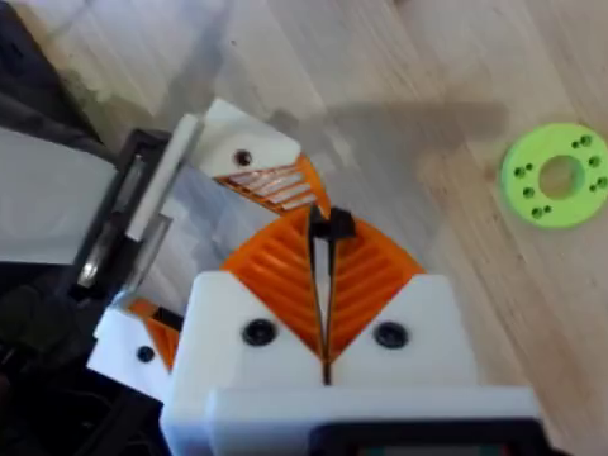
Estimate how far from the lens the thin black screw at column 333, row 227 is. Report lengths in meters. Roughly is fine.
0.18m.
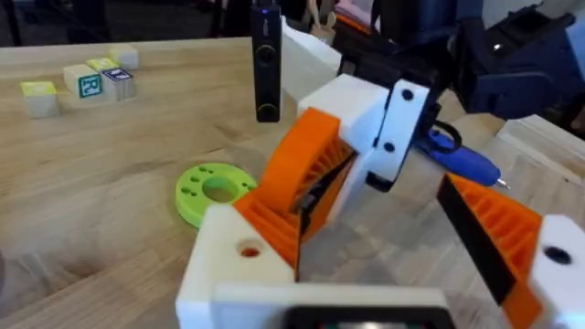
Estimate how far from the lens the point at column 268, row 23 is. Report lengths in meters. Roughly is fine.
0.28m.
